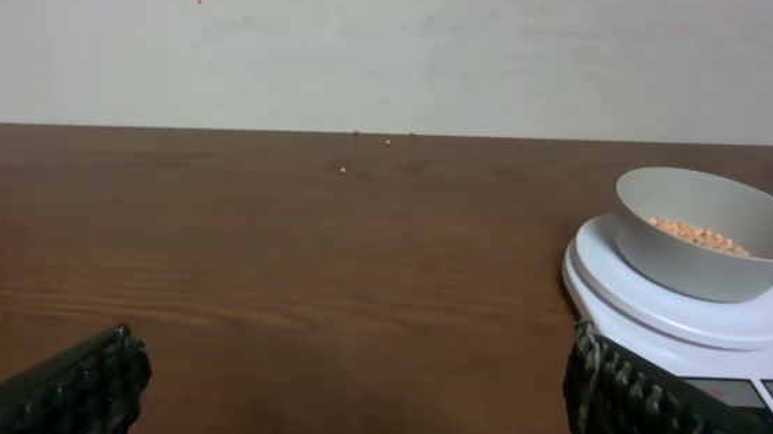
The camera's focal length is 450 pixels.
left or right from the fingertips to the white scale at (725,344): Right.
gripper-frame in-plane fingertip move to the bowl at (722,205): 28.1 centimetres right, 8.5 centimetres down.
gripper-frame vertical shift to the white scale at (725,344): 13.0 centimetres down.
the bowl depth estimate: 34.6 centimetres.
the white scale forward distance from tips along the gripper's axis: 13.8 centimetres.
